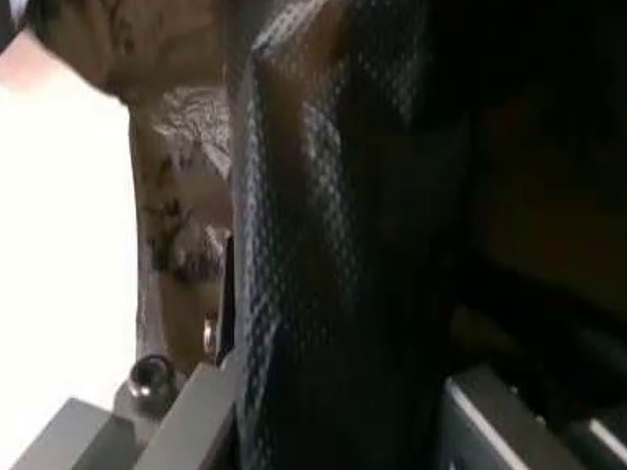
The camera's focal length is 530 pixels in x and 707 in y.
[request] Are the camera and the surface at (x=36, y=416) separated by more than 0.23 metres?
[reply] yep
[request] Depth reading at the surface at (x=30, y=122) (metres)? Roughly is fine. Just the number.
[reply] 0.33
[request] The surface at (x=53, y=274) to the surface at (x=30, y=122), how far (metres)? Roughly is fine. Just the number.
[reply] 0.10
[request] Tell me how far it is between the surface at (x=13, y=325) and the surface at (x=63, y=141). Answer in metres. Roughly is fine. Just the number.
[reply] 0.13
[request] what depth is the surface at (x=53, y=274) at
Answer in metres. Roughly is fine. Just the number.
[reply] 0.39
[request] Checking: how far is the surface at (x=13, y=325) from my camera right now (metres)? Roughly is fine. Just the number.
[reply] 0.39
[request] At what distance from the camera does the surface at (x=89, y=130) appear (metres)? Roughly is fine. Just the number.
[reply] 0.36
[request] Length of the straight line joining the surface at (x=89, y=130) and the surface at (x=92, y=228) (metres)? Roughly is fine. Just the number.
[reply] 0.06
